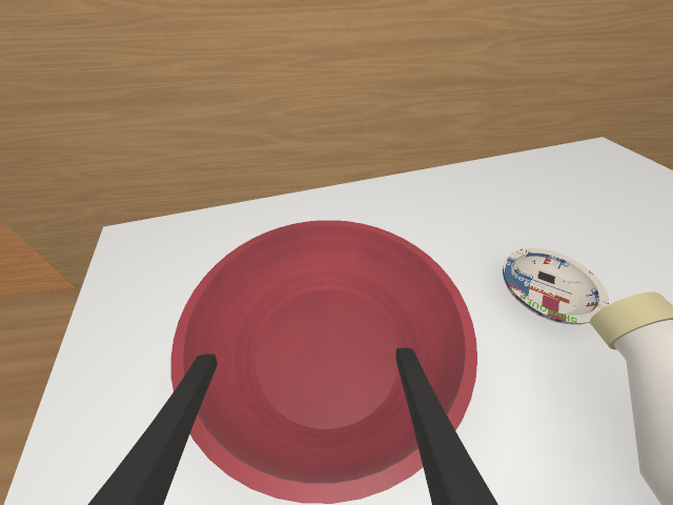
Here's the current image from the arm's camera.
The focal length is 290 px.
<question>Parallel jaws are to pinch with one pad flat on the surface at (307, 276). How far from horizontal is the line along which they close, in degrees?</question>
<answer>42°</answer>
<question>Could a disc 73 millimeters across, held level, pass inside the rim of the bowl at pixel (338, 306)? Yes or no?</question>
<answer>yes</answer>
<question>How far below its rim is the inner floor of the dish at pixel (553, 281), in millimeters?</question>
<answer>9 millimeters</answer>
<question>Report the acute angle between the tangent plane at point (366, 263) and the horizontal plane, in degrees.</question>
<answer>54°</answer>
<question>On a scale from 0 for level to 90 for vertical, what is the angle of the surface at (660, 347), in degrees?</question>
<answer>54°</answer>
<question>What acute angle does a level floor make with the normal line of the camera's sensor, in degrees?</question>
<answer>46°</answer>
